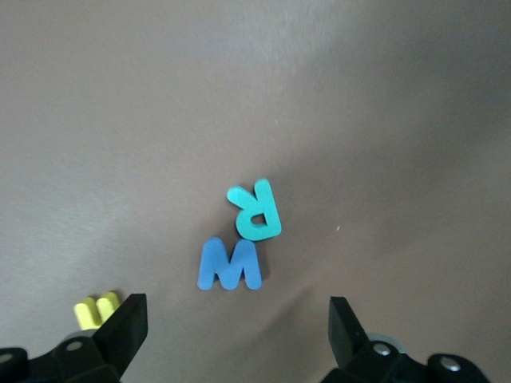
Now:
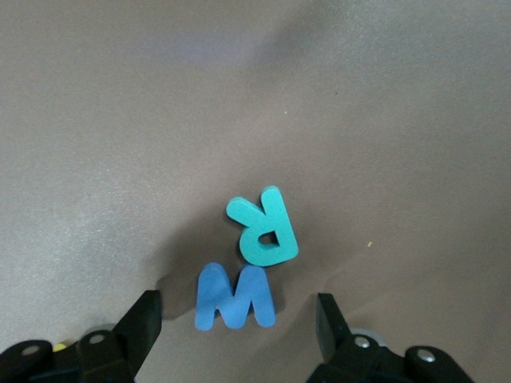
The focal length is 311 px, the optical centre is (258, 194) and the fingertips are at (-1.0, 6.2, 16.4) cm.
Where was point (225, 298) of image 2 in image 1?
[222, 265]
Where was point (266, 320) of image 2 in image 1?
[254, 284]
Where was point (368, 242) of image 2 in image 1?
[337, 226]
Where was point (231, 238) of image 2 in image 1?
[229, 217]
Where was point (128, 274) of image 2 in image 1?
[146, 243]
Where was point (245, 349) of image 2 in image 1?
[236, 308]
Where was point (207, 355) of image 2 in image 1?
[206, 311]
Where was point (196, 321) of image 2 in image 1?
[198, 283]
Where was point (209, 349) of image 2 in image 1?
[208, 306]
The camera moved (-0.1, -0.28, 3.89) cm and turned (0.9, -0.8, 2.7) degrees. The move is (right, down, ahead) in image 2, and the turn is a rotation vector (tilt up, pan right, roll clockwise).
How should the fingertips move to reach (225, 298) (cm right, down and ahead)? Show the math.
In image 1: (222, 265)
Lens distortion: small
Without the rotation = (222, 265) rotated by (-0.9, 0.8, -2.7) degrees = (230, 272)
Parallax in y = 272 - 298 = -26 px
Pixels from centre = 272 - 194 = 78 px
Depth = (focal length × move down - pixels from centre × move ahead) / parallax = (311 × (-0.28) - 78 × 3.89) / (-26) = (-87.08 - 303.42) / (-26) = -390.5 / (-26) = 15.0 cm
Right of the camera = (x - centre x) × depth / focal length = (225 - 258) × 15.0 / 311 = -1.6 cm
Down from the camera = (y - centre y) × depth / focal length = (298 - 194) × 15.0 / 311 = 5.0 cm
Offset = (right, down, depth) - fingertips = (-1.6, 5.0, 15.0) - (-1.0, 6.2, 16.4) = (-0.6, -1.2, -1.4) cm
Would the fingertips close on that exact spot? maybe
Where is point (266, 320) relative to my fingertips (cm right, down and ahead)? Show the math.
In image 1: (254, 284)
Lens distortion: small
Without the rotation = (254, 284) rotated by (-0.9, 0.8, -2.7) degrees = (263, 289)
Parallax in y = 289 - 320 = -31 px
Pixels from centre = 289 - 194 = 95 px
Depth = (focal length × move down - pixels from centre × move ahead) / parallax = (311 × (-0.28) - 95 × 3.89) / (-31) = (-87.08 - 369.55) / (-31) = -456.63 / (-31) = 14.7 cm
Right of the camera = (x - centre x) × depth / focal length = (266 - 258) × 14.7 / 311 = 0.4 cm
Down from the camera = (y - centre y) × depth / focal length = (320 - 194) × 14.7 / 311 = 6.0 cm
Offset = (right, down, depth) - fingertips = (0.4, 6.0, 14.7) - (-1.0, 6.2, 16.4) = (1.4, -0.2, -1.7) cm
Would the fingertips close on that exact spot? yes
